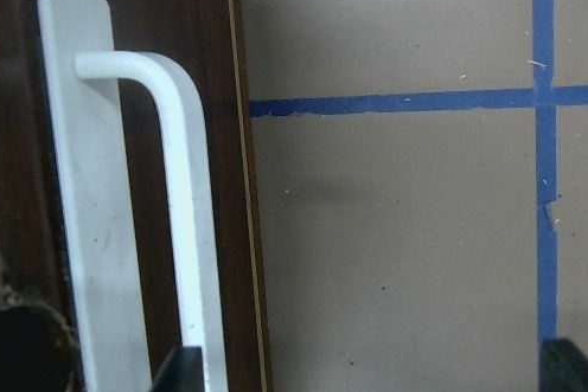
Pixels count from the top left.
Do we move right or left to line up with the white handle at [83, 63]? Left
